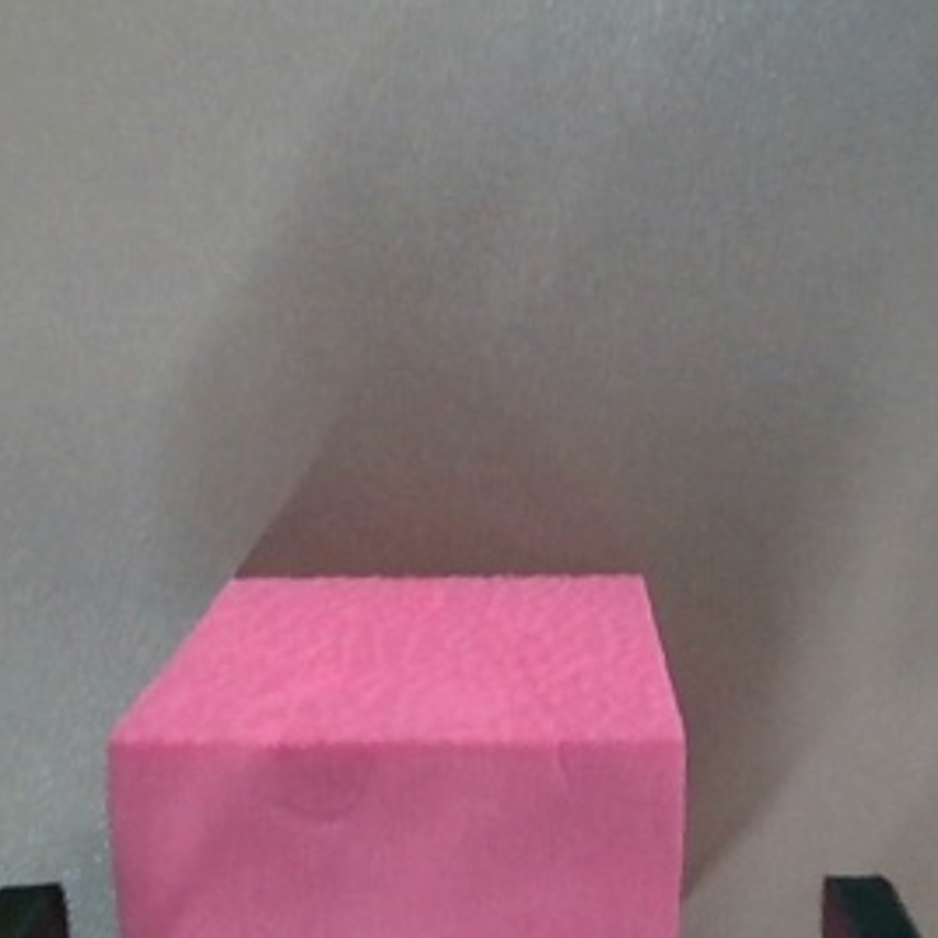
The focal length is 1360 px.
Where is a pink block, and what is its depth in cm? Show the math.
Location: (400, 796)
Opposite edges: (120, 915), (677, 915)
Span in pixels = 677 - 120 = 557 px
True span: about 5.6 cm
Depth = focal length * true span / span in pixels = 1360 * 5.6 / 557 = 13.7 cm
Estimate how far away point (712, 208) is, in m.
0.184
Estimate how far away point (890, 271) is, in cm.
18.5
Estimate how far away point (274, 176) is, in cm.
18.4
